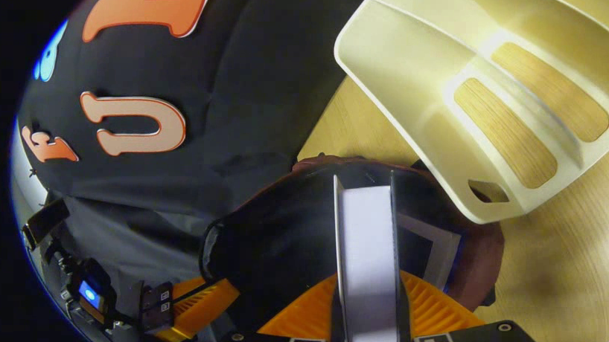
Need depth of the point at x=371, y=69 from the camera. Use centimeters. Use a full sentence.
The distance from the camera to the point at x=371, y=69 is 22.6 centimeters.
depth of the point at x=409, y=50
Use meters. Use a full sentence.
The distance from the camera to the point at x=409, y=50 is 0.219 meters.
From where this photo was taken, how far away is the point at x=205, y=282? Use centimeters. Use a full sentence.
The distance from the camera to the point at x=205, y=282 is 17.9 centimeters.
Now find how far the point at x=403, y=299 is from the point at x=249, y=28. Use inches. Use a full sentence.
A straight line from the point at x=249, y=28 to the point at x=403, y=299 would be 19.2 inches long.
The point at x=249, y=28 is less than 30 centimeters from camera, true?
no
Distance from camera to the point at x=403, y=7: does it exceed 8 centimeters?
yes
